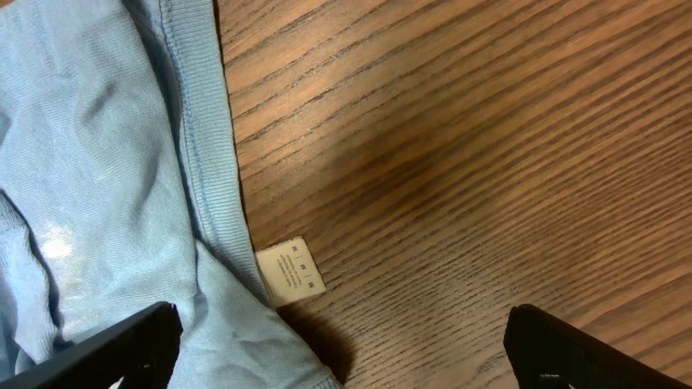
Q1. Distance of the white label from the lens?
A: 83 millimetres B: 150 millimetres
A1. B

Q2. need width of the white label
Report lengths in mm.
A2. 23 millimetres

Q3. What distance is the wrinkled cloth from the camera at?
A: 72 millimetres B: 132 millimetres C: 244 millimetres
A3. B

